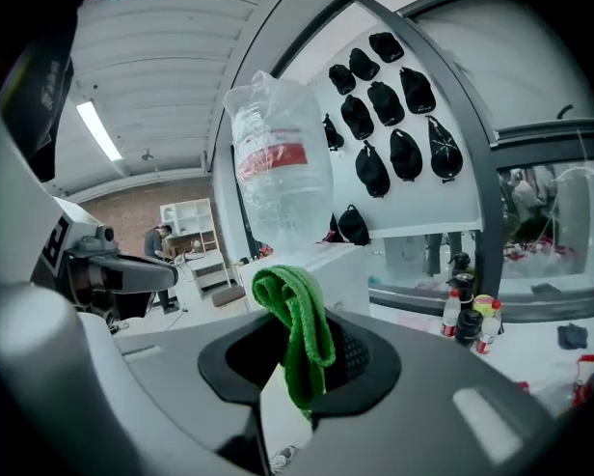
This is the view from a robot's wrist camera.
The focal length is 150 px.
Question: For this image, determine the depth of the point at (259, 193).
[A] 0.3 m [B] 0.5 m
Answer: [A]

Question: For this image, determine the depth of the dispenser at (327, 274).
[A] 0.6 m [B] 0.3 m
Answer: [B]

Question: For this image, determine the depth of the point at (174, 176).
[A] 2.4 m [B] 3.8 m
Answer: [A]

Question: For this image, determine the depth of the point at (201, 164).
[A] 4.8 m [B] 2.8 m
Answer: [B]

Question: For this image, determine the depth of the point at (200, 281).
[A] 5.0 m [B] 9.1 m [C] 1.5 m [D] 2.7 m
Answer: [D]

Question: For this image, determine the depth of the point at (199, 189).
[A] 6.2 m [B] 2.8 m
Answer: [B]

